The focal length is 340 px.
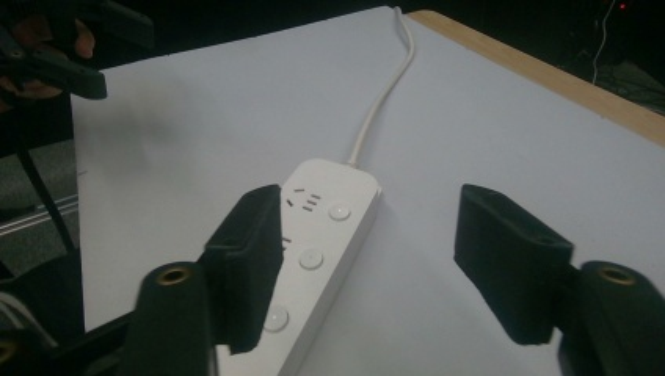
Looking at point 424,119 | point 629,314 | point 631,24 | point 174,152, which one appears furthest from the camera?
point 631,24

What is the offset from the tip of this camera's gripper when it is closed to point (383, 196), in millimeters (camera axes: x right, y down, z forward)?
(35, 1, 180)

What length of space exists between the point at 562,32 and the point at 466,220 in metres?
1.878

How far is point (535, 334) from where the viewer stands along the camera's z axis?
0.238 ft

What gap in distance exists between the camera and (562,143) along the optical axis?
1.116ft

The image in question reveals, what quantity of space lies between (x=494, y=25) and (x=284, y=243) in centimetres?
165.7

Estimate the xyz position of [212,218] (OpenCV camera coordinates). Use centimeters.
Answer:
(-9.8, 2.5, 27.8)

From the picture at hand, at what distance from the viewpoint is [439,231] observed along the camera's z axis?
26.7cm

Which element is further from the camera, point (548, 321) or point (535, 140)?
point (535, 140)

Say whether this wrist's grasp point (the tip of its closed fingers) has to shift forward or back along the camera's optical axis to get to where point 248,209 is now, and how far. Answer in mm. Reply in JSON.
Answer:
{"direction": "back", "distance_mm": 27}

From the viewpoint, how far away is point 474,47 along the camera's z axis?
493mm

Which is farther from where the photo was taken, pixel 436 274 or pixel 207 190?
pixel 207 190

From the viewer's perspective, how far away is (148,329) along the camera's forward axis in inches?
2.06

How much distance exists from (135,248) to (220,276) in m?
0.230

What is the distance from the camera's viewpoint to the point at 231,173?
315 millimetres

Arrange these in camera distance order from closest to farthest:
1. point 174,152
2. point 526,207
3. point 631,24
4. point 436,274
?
point 436,274
point 526,207
point 174,152
point 631,24

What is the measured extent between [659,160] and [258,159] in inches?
15.01

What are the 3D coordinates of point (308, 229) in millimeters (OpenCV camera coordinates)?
(-16, 28, 230)

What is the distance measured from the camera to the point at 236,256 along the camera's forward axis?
6.7cm

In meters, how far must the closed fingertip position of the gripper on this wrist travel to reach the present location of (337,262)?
0.108

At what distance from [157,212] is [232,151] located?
0.299ft

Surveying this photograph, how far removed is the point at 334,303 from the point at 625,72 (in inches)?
77.75

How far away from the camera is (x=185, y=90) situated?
1.366ft

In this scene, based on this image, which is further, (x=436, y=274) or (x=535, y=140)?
(x=535, y=140)

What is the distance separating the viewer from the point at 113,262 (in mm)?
249

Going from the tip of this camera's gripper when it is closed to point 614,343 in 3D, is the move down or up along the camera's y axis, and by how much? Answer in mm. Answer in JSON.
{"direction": "down", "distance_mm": 17}

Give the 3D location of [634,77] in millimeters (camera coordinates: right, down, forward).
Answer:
(1373, -501, 1538)
